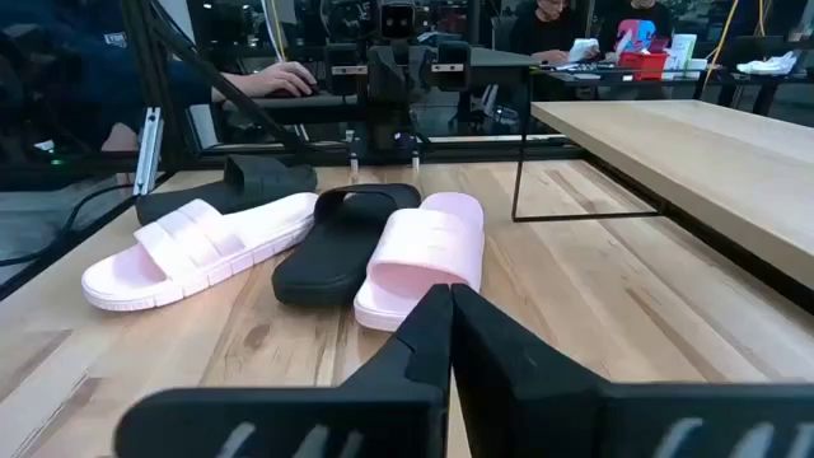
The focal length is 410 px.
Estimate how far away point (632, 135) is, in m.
0.328
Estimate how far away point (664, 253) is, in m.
0.453
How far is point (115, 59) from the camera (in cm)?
68.7
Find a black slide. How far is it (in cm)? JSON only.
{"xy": [258, 182], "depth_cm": 54.6}
